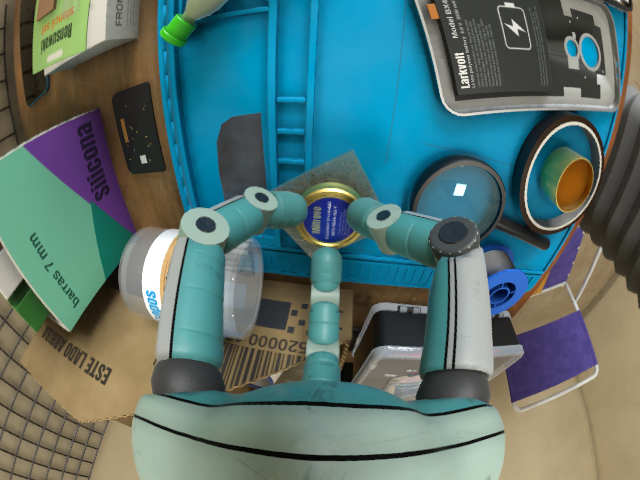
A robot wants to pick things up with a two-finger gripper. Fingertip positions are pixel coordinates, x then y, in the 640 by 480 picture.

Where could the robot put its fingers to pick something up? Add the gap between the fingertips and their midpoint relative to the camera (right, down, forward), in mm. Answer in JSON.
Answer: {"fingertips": [[542, 213], [581, 137]], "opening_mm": 61, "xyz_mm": [159, -41, 102]}

